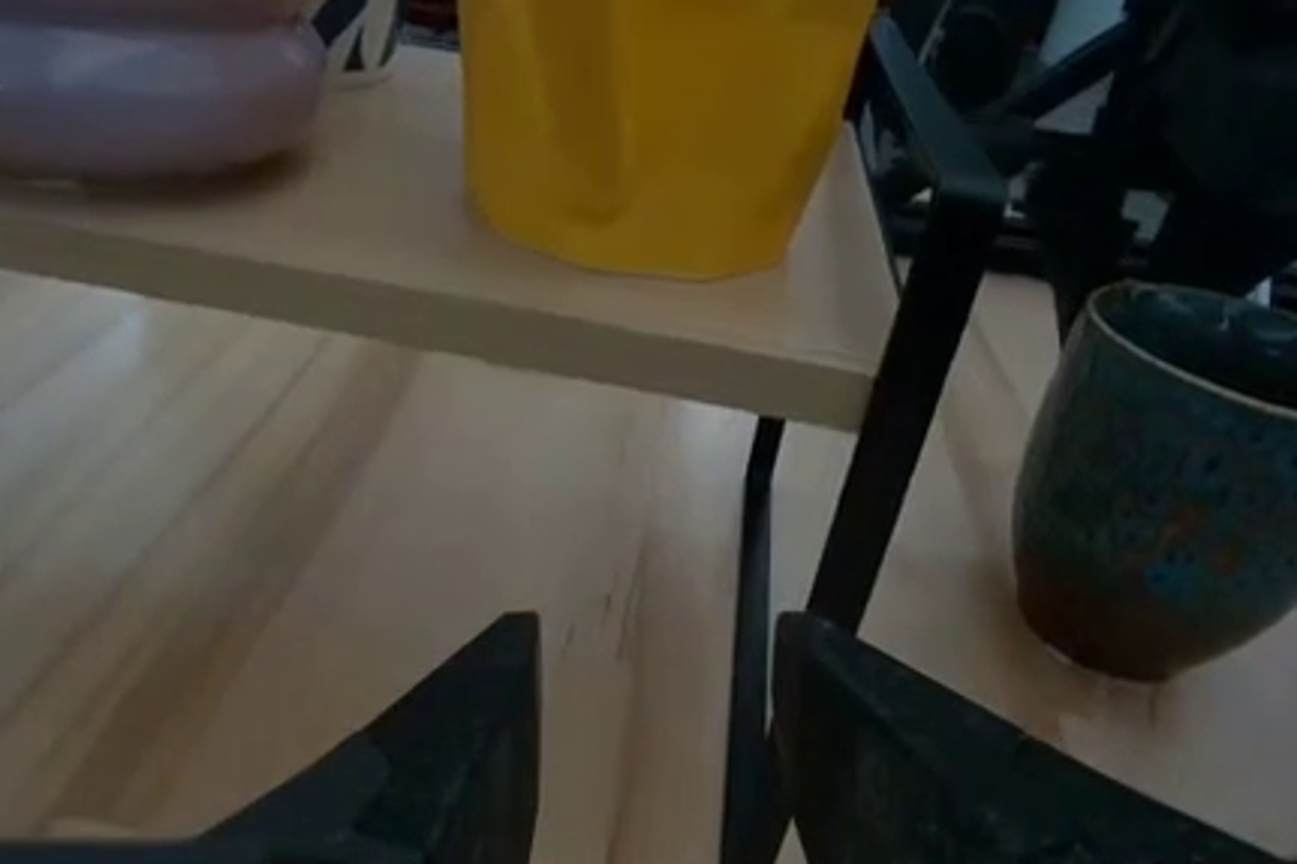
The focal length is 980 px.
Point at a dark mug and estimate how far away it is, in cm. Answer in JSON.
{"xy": [1235, 428], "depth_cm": 26.0}
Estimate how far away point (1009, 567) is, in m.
0.380
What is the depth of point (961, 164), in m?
0.151
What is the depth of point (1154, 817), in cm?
6.3
